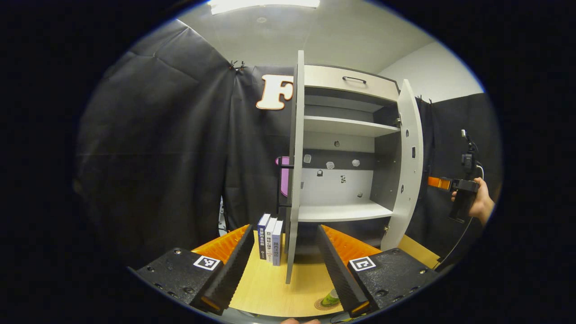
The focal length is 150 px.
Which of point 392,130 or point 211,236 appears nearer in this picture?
point 392,130

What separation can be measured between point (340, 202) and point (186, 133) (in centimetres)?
87.4

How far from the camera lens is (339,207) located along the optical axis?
66.7 centimetres

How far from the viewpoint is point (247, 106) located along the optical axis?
85.2 centimetres

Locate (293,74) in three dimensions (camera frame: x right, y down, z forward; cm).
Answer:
(4.1, -70.5, 82.4)

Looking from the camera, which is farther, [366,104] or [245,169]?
[245,169]

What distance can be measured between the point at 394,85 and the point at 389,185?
57.5 cm

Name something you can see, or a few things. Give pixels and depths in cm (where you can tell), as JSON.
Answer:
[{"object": "round coaster", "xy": [322, 307]}, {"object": "cabinet", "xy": [346, 131], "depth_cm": 68.4}, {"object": "wooden table", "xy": [270, 288]}]

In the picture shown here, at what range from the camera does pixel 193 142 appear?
52.1cm

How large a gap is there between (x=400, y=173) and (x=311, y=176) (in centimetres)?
47.1

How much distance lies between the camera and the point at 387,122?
58.8cm

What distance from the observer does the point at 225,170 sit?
0.807m

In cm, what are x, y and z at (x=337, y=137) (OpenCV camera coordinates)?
(28.6, -17.4, 76.8)

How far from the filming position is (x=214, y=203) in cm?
68.1

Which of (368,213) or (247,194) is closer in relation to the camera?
(368,213)

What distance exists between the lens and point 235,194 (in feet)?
2.773

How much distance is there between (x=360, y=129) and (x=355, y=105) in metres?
0.184

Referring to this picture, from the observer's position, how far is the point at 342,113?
755 millimetres
